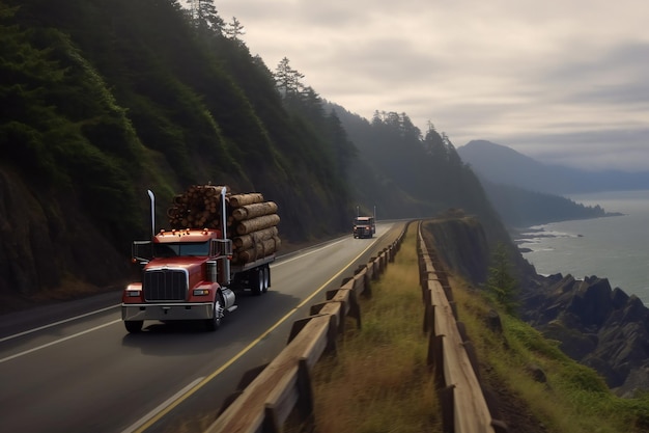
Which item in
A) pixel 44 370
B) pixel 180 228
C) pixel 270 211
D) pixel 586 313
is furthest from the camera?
pixel 586 313

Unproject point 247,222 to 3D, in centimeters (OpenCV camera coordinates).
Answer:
(-238, 19, 2055)

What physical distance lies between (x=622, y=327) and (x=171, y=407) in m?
56.2

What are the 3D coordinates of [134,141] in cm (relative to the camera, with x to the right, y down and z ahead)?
(-945, -371, 3316)

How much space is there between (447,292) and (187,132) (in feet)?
131

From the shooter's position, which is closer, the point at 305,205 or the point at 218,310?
the point at 218,310

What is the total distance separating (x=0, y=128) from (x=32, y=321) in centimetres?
915

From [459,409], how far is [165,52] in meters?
62.2

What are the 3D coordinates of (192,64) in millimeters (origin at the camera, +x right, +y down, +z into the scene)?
(-12758, -14609, 64438)

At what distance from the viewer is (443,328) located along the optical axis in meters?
7.53

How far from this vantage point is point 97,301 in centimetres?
2141

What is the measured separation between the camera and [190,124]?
50281 millimetres

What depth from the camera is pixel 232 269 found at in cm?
1973

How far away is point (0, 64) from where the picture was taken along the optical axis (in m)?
24.5

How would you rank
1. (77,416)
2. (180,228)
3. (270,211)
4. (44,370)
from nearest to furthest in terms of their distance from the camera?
1. (77,416)
2. (44,370)
3. (180,228)
4. (270,211)

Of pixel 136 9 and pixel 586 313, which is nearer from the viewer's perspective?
pixel 136 9

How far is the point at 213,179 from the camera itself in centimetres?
4881

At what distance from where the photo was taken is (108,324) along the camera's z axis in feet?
54.5

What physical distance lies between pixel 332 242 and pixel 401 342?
1994 inches

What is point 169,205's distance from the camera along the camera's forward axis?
116 feet

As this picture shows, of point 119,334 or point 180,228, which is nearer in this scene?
point 119,334

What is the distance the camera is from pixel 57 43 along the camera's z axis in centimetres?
3212

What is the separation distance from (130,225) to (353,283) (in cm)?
1778
